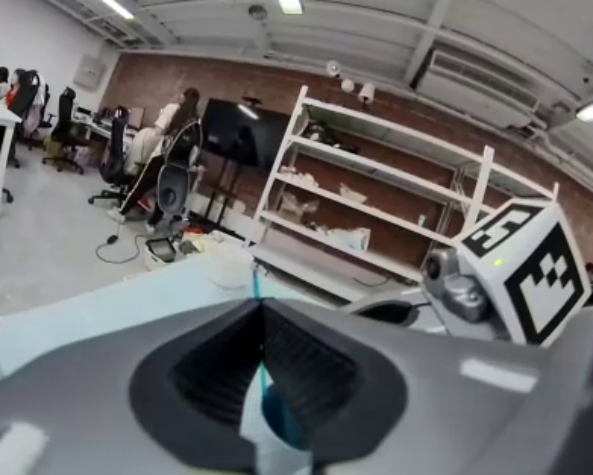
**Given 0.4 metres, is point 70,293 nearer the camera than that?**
No

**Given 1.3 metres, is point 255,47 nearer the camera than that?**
No

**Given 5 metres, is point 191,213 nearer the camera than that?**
Yes

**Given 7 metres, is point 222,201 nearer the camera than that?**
Yes

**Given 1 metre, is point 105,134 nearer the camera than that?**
No

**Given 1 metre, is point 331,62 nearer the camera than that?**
No

